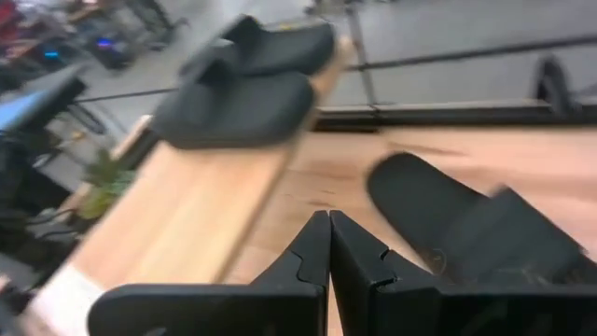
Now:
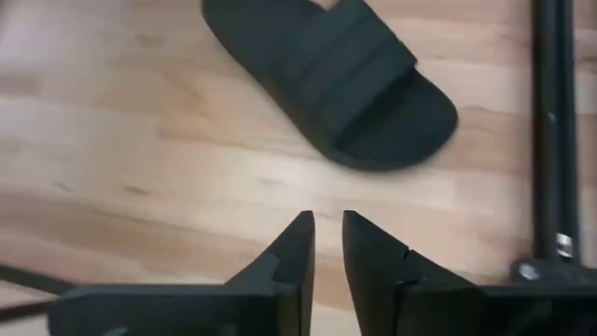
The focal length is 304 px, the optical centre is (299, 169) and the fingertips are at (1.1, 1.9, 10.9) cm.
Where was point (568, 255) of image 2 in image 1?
out of view
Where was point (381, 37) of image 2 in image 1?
[541, 228]
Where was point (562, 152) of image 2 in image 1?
out of view
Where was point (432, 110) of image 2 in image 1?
out of view
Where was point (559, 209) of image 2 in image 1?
out of view
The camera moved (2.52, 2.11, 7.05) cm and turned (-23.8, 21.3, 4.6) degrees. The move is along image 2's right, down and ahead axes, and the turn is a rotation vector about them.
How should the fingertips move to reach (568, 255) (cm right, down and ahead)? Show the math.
Match in image 1: out of view, so can't triangulate
Depth ≈ 20.0 cm
Right of the camera ≈ 18.0 cm
Down from the camera ≈ 5.7 cm
From the fingertips = (right, down, depth) - fingertips = (18.0, 5.7, 20.0) - (1.1, 1.9, 10.9) = (16.9, 3.8, 9.1) cm
Between the fingers? no
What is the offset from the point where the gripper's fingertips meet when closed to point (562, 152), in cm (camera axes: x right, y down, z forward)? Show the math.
Match in image 1: out of view, so can't triangulate
Depth ≈ 22.2 cm
Right of the camera ≈ 19.6 cm
Down from the camera ≈ -1.3 cm
From the fingertips = (right, down, depth) - fingertips = (19.6, -1.3, 22.2) - (1.1, 1.9, 10.9) = (18.5, -3.2, 11.3) cm
Between the fingers? no
